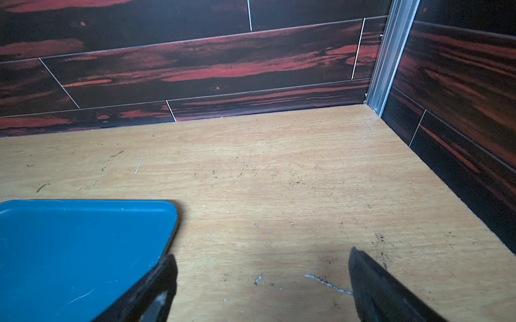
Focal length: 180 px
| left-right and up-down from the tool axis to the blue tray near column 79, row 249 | left: 21.8 centimetres and down: 9.8 centimetres |
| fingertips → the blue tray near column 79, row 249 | 25.3 centimetres |
